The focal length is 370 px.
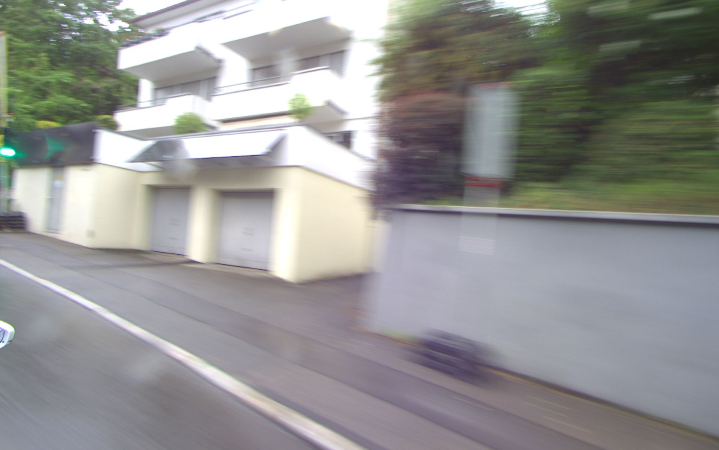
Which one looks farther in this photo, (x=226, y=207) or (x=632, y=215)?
(x=226, y=207)

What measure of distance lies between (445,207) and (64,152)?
1224 cm

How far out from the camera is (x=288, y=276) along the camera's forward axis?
8775 mm

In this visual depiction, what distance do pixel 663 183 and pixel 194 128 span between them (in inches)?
473

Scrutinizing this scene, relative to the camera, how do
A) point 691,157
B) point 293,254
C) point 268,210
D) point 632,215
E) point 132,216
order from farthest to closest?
1. point 132,216
2. point 268,210
3. point 293,254
4. point 691,157
5. point 632,215

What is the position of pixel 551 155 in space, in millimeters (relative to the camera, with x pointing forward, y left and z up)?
(4770, -2450, 981)

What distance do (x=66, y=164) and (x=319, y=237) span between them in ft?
27.8

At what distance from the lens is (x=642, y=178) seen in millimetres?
4230

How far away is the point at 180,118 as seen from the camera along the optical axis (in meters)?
11.8

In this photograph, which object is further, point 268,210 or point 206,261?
point 206,261

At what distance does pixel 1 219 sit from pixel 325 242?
10.7m

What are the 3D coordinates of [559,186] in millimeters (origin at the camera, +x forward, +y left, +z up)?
(4798, -2572, 608)

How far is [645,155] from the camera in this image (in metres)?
4.07

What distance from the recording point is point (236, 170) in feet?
32.1

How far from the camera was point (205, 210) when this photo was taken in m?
10.2

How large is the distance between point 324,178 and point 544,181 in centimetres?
595

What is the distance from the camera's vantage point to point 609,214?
3986 mm

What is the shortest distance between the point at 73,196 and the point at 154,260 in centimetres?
364

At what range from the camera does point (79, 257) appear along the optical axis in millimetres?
9246

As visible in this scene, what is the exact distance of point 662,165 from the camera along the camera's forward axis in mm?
4070

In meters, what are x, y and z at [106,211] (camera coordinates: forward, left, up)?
(10.95, 7.53, 0.67)

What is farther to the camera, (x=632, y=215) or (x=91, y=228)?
(x=91, y=228)

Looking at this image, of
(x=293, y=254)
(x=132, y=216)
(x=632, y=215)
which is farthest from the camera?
(x=132, y=216)
